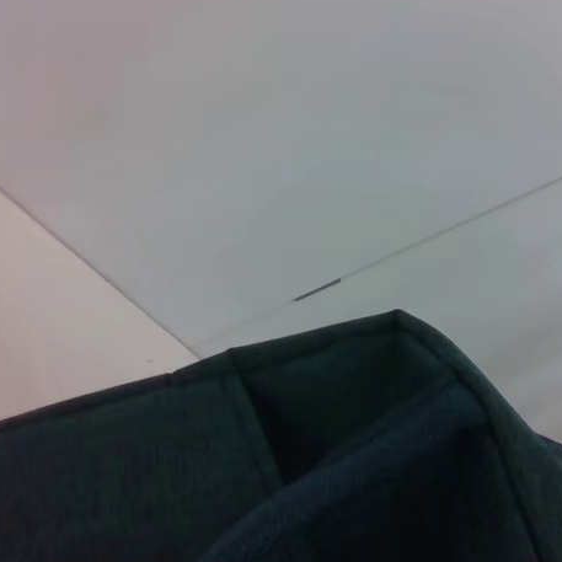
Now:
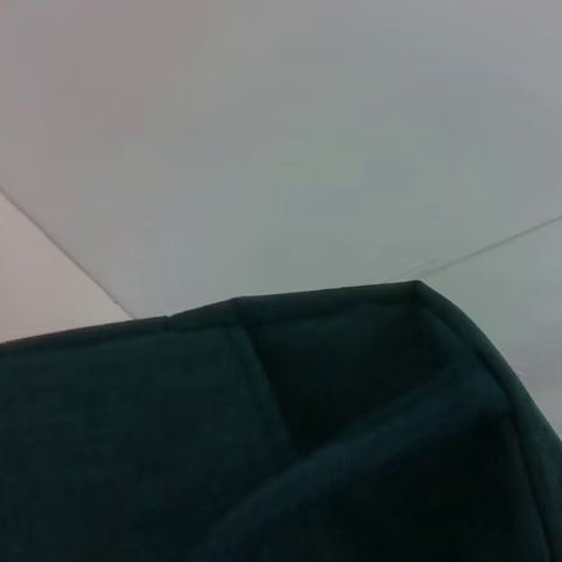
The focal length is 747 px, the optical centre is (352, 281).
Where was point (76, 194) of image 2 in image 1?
[57, 174]
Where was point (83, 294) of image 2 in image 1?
[70, 275]
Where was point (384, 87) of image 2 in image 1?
[374, 50]
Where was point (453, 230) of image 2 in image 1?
[452, 196]
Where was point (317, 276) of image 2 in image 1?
[314, 247]
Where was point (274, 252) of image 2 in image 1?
[268, 225]
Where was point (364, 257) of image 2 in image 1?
[361, 227]
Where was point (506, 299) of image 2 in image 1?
[509, 263]
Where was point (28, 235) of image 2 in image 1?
[9, 218]
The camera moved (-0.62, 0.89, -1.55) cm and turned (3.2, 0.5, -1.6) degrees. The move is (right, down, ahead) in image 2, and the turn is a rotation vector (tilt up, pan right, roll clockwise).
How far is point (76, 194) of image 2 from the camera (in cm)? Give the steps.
Same point in image 1: (57, 174)
Lens distortion: small
Corrected for the turn = (57, 174) rotated by (-3.2, -0.5, 1.6) degrees = (54, 208)
Shift in x = 54 − 76 = -22 px
Pixels from centre = 54 − 352 = -298 px
Depth = (focal length × move right − pixels from centre × move ahead) / shift = (747 × (-0.62) − (-298) × (-1.55)) / (-22) = (-463.14 − 461.9) / (-22) = -925.04 / (-22) = 42.0 cm
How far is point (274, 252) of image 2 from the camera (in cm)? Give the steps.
Same point in image 1: (268, 225)
Lens distortion: small
Corrected for the turn = (268, 225) rotated by (-3.2, -0.5, 1.6) degrees = (263, 264)
Shift in y = 264 − 252 = 12 px
Pixels from centre = 264 − 281 = -17 px
Depth = (focal length × move down − pixels from centre × move ahead) / shift = (747 × 0.89 − (-17) × (-1.55)) / 12 = (664.83 − 26.35) / 12 = 638.48 / 12 = 53.2 cm
